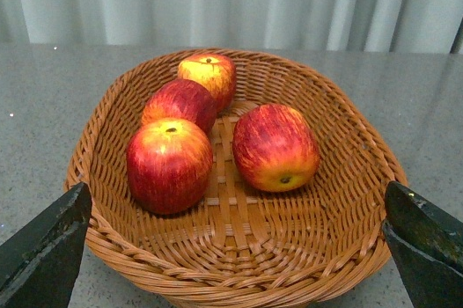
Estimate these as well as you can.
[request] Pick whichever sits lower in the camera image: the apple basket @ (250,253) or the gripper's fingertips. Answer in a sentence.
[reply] The apple basket @ (250,253) is lower in the camera image.
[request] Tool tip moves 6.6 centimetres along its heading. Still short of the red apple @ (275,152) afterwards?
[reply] Yes
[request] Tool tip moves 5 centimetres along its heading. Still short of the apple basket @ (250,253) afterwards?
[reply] Yes
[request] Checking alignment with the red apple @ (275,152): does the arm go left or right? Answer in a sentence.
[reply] For alignment with the red apple @ (275,152), the direction of travel is right.
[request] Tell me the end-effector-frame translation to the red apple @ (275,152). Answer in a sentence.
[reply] The TCP reaches the red apple @ (275,152) after a tool-frame translation of 49 millimetres right, 89 millimetres down and 139 millimetres forward.
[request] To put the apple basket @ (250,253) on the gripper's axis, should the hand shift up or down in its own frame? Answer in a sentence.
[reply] To aim directly at the apple basket @ (250,253), the end effector must shift, in its own frame, down.
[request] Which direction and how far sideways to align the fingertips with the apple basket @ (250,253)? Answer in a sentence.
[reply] The left/right displacement of the apple basket @ (250,253) relative to the tool tip is 27 millimetres right.
